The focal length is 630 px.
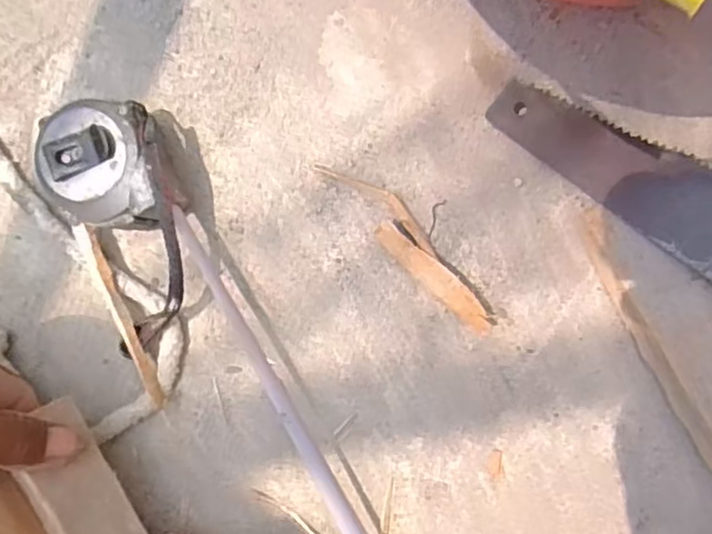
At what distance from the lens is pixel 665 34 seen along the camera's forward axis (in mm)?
304

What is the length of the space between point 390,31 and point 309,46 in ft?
0.144

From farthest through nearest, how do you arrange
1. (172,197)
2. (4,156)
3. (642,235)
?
(4,156) → (172,197) → (642,235)

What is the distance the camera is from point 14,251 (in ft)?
1.244

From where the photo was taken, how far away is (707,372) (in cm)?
29.0

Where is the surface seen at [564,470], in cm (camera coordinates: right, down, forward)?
(10.9, 10.6, 31.6)

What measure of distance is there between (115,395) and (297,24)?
0.225 metres

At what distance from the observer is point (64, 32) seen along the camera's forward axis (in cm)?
37.2

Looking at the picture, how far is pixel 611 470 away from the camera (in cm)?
31.2

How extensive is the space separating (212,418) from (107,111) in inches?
6.58

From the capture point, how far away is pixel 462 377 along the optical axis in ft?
1.070

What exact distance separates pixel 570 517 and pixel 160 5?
0.350m

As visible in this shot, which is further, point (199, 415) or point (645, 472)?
point (199, 415)

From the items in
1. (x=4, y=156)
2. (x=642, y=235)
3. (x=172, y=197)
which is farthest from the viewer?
(x=4, y=156)

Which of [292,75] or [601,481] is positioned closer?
[601,481]

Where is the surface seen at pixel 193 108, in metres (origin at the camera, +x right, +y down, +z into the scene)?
(-0.086, -0.086, 0.357)

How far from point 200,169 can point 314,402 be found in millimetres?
140

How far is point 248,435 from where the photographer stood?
35.2 cm

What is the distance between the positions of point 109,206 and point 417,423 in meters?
0.191

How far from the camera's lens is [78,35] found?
370 millimetres

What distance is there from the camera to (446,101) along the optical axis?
0.328 m

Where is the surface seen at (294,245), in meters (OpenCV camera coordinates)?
(-0.032, -0.012, 0.346)
